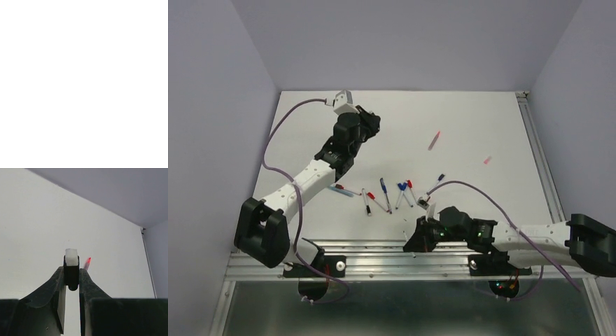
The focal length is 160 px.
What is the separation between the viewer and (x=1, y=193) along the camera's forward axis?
0.39m

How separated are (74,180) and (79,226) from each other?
15.4 centimetres

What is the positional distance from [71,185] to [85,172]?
0.230 ft

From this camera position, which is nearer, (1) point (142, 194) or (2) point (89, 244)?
(2) point (89, 244)

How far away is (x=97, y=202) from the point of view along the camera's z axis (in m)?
0.63

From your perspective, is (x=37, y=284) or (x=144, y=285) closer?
(x=37, y=284)

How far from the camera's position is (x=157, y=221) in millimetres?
798

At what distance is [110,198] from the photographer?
615mm

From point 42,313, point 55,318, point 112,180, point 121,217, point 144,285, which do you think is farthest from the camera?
point 121,217

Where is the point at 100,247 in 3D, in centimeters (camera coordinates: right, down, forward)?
(5.7, -1.6, 56.8)

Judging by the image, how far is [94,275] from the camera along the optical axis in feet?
1.65

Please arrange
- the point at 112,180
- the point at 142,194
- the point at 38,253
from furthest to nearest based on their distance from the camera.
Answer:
the point at 142,194, the point at 112,180, the point at 38,253

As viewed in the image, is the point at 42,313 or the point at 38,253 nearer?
the point at 42,313

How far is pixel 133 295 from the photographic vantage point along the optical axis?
1.992 ft

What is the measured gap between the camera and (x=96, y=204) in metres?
0.64

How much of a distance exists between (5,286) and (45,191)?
0.31 meters

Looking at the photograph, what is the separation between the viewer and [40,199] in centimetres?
46.2

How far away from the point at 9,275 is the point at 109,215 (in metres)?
0.48

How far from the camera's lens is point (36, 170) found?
0.48 m

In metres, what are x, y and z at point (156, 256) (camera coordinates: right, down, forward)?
(0.362, 0.022, 0.795)

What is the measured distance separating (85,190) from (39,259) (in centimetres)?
31.6

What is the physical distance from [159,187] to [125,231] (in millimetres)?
222

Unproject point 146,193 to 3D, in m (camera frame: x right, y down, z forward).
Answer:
(0.238, -0.220, 0.603)
